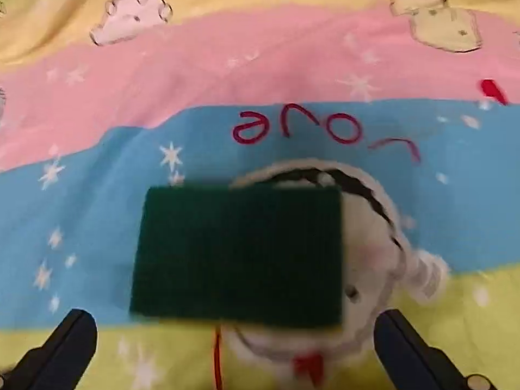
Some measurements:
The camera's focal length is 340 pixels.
width of the sponge	5.5 cm
longest side of the sponge	8.4 cm
the sponge distance from lens	13.0 cm
